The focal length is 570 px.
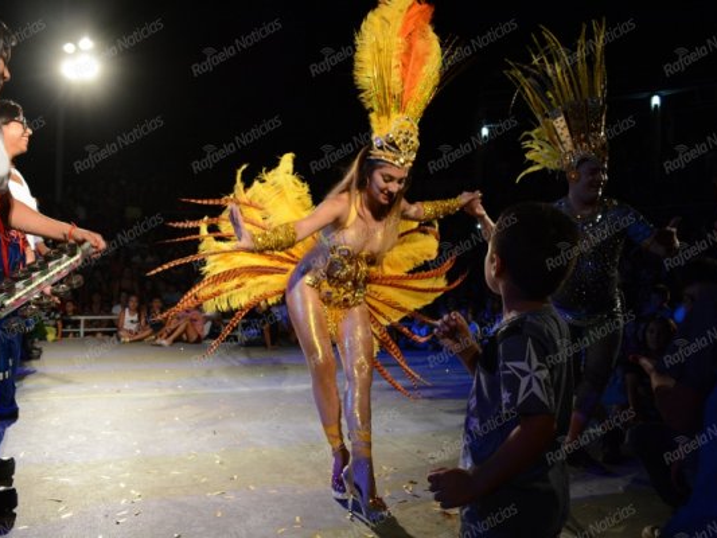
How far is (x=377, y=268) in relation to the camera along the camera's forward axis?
11.7ft

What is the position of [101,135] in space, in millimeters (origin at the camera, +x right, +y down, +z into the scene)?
(-6484, -3377, 14290)

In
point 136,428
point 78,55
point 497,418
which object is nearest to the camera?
point 497,418

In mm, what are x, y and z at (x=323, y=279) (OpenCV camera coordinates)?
(-199, 57, 3250)

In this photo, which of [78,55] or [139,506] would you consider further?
[78,55]

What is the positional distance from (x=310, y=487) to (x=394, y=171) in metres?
1.83

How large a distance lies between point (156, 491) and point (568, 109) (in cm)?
345

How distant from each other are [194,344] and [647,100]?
53.5ft

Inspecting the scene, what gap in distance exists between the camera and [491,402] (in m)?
1.61

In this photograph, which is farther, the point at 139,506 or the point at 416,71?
the point at 416,71

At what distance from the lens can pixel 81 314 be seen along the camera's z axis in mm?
11114

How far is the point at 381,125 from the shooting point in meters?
3.31

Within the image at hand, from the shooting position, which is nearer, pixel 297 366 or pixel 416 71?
pixel 416 71

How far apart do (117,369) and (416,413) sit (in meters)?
4.09

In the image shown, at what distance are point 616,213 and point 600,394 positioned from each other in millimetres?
1136

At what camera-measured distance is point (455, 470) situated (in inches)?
58.1

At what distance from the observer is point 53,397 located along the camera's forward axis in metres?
5.38

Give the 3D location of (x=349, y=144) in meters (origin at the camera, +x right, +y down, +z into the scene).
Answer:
(-0.22, -2.92, 13.45)

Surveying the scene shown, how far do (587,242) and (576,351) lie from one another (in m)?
0.70

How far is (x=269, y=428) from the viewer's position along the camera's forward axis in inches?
175

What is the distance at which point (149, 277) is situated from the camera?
11.7 meters

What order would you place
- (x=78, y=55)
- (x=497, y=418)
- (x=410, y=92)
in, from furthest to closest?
1. (x=78, y=55)
2. (x=410, y=92)
3. (x=497, y=418)

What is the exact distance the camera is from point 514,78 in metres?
4.59
